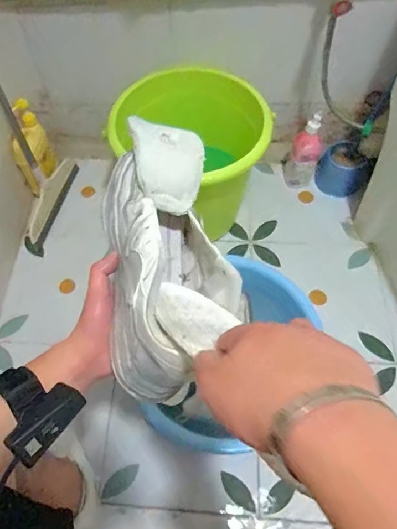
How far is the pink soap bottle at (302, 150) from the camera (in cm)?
105.5
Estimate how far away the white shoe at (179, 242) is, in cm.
43.6
